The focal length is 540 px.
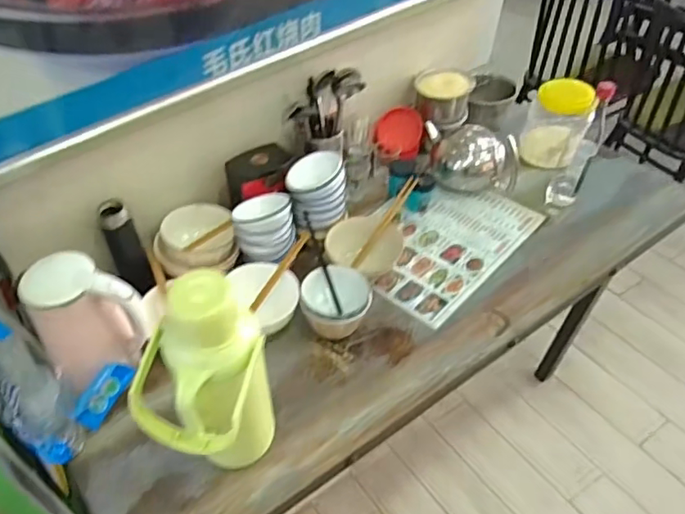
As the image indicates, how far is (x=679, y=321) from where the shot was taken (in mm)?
2143

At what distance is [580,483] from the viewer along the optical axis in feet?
5.65

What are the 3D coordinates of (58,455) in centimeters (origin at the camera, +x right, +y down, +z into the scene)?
(-47.6, 33.2, 83.1)

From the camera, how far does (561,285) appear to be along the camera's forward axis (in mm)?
1165

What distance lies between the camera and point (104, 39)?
0.84 m

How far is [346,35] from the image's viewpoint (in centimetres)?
115.6

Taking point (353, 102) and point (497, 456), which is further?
point (497, 456)

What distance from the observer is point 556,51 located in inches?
89.52

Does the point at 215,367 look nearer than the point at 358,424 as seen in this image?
Yes

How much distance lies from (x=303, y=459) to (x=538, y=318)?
54.3 cm

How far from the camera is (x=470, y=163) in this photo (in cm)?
133.1

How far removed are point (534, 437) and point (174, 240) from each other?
4.623 feet

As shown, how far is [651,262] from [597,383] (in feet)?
2.06

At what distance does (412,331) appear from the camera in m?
1.07

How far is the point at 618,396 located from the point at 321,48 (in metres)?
1.45

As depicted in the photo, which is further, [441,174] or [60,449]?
[441,174]

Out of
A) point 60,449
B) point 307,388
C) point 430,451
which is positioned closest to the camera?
point 60,449

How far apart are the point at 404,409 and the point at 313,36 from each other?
2.368ft

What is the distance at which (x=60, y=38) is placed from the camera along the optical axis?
0.79 meters

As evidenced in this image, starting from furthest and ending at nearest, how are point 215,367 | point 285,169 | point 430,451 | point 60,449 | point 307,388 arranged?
point 430,451 → point 285,169 → point 307,388 → point 60,449 → point 215,367

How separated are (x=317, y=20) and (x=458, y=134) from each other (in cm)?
44.6

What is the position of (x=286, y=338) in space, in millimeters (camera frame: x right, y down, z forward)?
(-112, 159, 1038)

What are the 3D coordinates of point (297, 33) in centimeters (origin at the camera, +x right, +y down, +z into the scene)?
(-9.1, -41.5, 106.8)
